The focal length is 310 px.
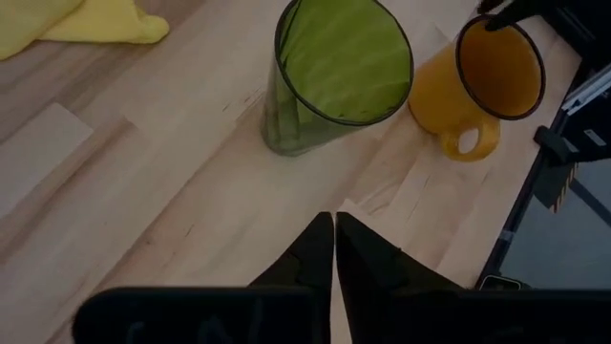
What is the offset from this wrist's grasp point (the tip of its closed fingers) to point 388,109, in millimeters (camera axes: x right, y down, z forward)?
(40, -60, 83)

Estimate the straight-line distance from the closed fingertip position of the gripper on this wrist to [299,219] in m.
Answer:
0.22

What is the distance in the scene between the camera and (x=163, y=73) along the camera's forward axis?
30.6cm

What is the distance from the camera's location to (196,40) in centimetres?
32.1

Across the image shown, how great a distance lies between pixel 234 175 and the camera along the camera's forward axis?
0.31m

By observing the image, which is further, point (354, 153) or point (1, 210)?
point (354, 153)

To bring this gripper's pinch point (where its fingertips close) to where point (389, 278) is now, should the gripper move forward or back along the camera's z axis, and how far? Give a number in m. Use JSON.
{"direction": "back", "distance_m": 0.048}

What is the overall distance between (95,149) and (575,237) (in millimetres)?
2067

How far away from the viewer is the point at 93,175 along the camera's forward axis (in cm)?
27.5

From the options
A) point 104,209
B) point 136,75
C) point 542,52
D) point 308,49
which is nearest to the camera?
point 308,49

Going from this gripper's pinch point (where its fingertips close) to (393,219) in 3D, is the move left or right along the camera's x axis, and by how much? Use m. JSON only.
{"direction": "right", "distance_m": 0.089}

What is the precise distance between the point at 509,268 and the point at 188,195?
0.40 m

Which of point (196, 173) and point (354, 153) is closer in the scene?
point (196, 173)

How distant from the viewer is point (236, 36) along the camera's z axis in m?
0.34

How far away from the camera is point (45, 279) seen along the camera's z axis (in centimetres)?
25.4

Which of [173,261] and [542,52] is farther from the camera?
[542,52]

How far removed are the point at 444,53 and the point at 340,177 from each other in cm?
17.2

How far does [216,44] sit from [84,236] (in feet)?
0.73

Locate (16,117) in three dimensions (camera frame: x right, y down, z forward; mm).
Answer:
(-252, -51, 265)

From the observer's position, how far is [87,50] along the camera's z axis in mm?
289

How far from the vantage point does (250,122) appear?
325mm

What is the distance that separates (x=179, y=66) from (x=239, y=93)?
6.4 cm

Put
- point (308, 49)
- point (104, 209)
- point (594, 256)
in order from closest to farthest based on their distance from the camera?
point (308, 49) → point (104, 209) → point (594, 256)

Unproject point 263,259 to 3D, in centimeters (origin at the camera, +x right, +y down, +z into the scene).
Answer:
(-4.4, 8.4, 30.8)

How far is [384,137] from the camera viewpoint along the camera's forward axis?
14.54 inches

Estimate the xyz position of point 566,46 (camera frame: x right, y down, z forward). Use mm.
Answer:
(423, -210, 499)

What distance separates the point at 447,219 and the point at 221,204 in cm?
26.9
